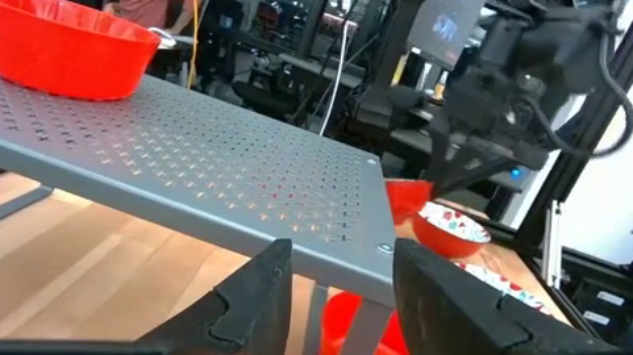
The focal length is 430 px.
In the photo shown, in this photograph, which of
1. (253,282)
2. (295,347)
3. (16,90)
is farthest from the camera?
(295,347)

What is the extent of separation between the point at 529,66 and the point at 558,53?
2.9 cm

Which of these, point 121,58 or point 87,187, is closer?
point 87,187

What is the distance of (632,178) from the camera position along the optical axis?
6.637ft

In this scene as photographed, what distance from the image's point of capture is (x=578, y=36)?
0.418 m

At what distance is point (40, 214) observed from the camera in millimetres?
401

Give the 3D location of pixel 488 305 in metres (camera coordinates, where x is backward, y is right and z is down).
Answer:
(-0.069, 0.027, 0.021)

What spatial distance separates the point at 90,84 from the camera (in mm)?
288

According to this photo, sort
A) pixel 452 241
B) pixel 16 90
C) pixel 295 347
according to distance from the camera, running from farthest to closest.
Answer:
1. pixel 452 241
2. pixel 295 347
3. pixel 16 90

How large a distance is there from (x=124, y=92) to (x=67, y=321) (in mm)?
171

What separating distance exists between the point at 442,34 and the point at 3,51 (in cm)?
117.5

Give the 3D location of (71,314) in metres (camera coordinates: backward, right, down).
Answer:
(-0.303, -0.179, 0.101)

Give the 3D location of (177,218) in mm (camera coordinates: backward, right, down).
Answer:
(-187, -62, 18)

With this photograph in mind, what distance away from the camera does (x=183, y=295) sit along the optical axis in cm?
36.2

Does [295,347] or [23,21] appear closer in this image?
[23,21]

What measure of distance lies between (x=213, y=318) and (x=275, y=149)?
0.864ft

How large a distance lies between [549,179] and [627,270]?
0.267m

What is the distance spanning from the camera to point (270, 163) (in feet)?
0.944

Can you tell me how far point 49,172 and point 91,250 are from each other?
21.8 cm

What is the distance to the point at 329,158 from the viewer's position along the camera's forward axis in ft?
1.142

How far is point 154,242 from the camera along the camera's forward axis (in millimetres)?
421

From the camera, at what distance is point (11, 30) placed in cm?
26.0

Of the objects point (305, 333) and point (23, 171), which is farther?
point (305, 333)
